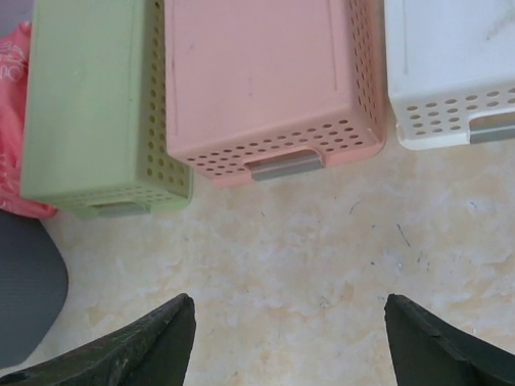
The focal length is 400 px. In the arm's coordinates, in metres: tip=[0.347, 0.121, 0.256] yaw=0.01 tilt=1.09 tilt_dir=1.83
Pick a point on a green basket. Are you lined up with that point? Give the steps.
Green basket: pixel (96, 159)
Going straight down, the gripper lands at: (405, 309)
Error right in the picture ≈ -0.308 m
Error up in the picture ≈ 0.159 m
Picture right, in the arm's axes = (cos(yaw), sin(yaw)) = (cos(0.01), sin(0.01)) = (1.000, 0.010)
Picture up, in the arm's axes = (-sin(yaw), cos(yaw)) = (-0.010, 1.000)
Move = error right × picture right + error up × picture up = -0.308 × (1.000, 0.010) + 0.159 × (-0.010, 1.000) = (-0.310, 0.156) m
Goal = tip + move = (0.347, 0.121) + (-0.310, 0.156) = (0.037, 0.277) m
Length of the move = √((-0.310)² + 0.156²) = 0.347 m
Lined up (within 0.02 m)? 0.347 ≥ 0.02, so no
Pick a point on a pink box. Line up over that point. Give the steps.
Pink box: pixel (276, 83)
Going straight down, the gripper lands at: (405, 309)
Error right in the picture ≈ -0.087 m
Error up in the picture ≈ 0.193 m
Picture right, in the arm's axes = (cos(yaw), sin(yaw)) = (cos(0.01), sin(0.01)) = (1.000, 0.010)
Picture up, in the arm's axes = (-sin(yaw), cos(yaw)) = (-0.010, 1.000)
Move = error right × picture right + error up × picture up = -0.087 × (1.000, 0.010) + 0.193 × (-0.010, 1.000) = (-0.089, 0.192) m
Goal = tip + move = (0.347, 0.121) + (-0.089, 0.192) = (0.258, 0.313) m
Length of the move = √((-0.089)² + 0.192²) = 0.212 m
Already lined up (within 0.02 m)? 0.212 ≥ 0.02, so no
